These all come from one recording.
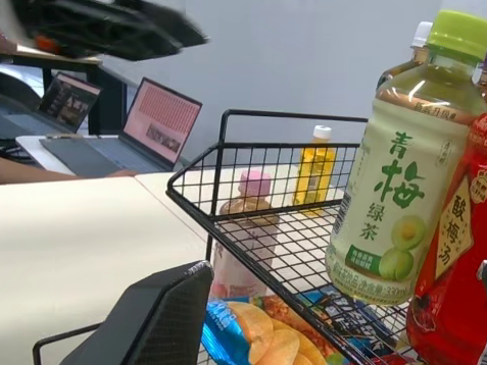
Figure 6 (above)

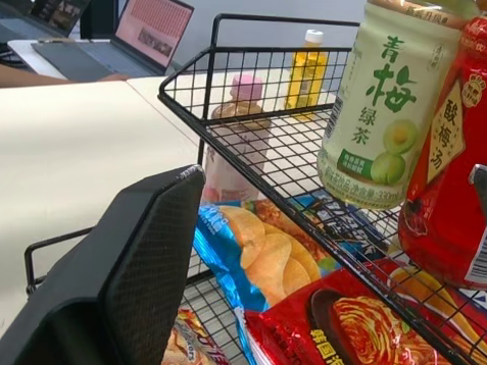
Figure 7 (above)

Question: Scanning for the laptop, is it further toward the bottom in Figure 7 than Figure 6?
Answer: No.

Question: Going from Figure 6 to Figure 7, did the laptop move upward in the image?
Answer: Yes.

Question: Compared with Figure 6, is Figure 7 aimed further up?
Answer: No.

